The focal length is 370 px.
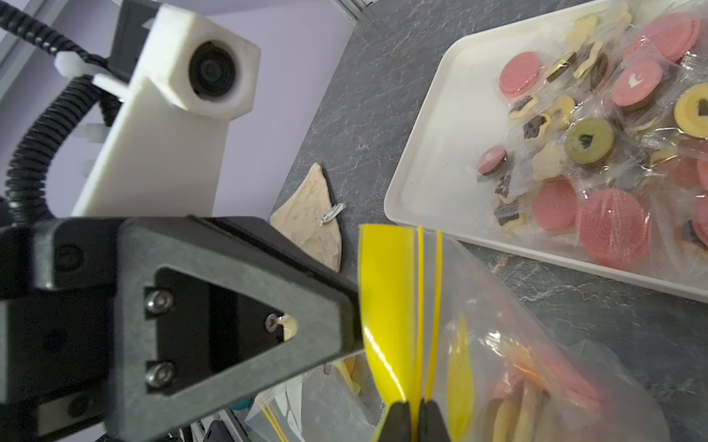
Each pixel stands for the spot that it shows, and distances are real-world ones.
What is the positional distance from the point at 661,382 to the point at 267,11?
786mm

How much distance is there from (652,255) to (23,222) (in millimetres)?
292

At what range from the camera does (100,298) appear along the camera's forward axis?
123 mm

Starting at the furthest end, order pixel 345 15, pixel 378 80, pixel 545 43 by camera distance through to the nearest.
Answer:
pixel 345 15
pixel 378 80
pixel 545 43

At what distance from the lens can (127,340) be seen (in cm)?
11.8

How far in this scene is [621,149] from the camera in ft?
0.711

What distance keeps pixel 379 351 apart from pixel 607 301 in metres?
0.214

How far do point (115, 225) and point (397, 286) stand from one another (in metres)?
0.088

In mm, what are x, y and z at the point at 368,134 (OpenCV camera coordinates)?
(26, -121, 559)

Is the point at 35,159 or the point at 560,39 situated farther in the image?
the point at 560,39

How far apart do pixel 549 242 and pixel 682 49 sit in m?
0.146

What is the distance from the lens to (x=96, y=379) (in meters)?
0.123

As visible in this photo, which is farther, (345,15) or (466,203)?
(345,15)

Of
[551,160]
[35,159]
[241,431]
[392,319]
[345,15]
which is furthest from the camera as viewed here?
[345,15]

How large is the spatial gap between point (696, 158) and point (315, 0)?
2.486 feet

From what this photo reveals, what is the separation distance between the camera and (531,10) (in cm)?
39.2

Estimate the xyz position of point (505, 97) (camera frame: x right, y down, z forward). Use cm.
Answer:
(15.8, -11.9, 36.2)

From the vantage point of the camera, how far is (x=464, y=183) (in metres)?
0.364

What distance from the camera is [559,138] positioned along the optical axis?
26.8 cm

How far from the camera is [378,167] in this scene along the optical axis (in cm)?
50.4

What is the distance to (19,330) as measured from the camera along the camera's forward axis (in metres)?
0.109

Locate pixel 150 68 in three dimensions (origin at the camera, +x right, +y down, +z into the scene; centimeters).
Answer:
(-5.9, -4.2, 12.0)

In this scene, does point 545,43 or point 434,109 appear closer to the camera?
point 545,43
